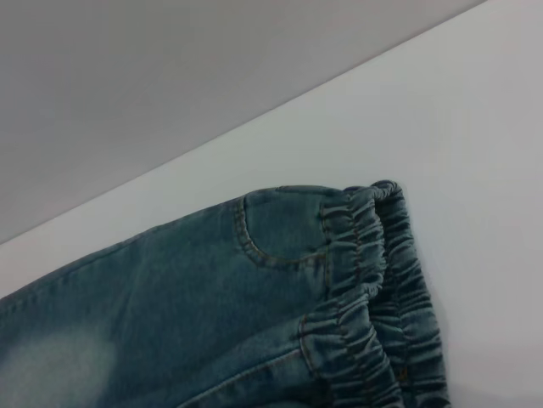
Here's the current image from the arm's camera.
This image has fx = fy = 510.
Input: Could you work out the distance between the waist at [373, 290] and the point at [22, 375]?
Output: 35.4 centimeters
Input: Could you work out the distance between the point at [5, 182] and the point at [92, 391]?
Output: 23.8 centimeters
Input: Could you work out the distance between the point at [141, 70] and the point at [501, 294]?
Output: 30.7 centimeters
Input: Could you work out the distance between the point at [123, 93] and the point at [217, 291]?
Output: 18.4 centimeters
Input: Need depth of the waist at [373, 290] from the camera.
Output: 30.2 centimeters
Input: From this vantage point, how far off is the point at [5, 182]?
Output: 52.1 centimeters
